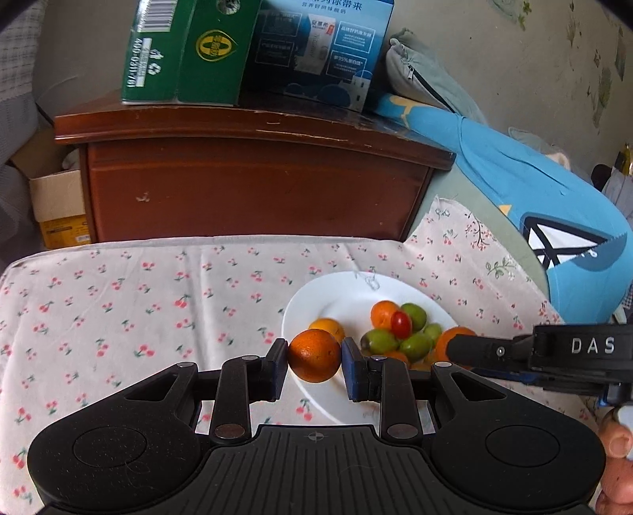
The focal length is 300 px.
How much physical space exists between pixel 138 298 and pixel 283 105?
0.875 feet

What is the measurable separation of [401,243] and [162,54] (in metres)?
0.417

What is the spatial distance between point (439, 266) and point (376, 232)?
107mm

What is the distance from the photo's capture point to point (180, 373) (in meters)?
0.086

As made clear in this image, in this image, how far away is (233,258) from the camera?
1.083 ft

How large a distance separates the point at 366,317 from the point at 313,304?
0.191 ft

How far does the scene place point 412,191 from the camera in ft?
1.328

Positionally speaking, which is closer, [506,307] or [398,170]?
[506,307]

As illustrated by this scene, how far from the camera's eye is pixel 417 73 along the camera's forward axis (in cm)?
37.7

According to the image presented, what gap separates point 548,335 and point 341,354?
9.8cm

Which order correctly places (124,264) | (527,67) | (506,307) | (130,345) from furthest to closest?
(527,67)
(506,307)
(124,264)
(130,345)

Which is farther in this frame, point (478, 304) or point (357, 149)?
point (478, 304)

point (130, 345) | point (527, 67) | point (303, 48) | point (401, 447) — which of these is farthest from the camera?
point (527, 67)

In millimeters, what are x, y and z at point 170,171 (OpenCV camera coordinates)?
(-147, -103, 259)

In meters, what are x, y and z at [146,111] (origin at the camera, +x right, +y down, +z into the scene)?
(-0.149, -0.142, 0.199)

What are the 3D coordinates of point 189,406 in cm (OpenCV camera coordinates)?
(-3.8, 4.0, 7.6)

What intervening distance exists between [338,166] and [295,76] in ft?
0.847

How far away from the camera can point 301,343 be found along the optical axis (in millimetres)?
141

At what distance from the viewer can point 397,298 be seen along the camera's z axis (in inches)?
13.12

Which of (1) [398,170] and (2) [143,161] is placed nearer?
(2) [143,161]

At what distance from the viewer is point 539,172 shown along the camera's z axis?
259 mm

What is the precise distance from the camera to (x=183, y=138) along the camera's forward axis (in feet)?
0.789

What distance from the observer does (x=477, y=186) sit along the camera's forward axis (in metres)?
0.343
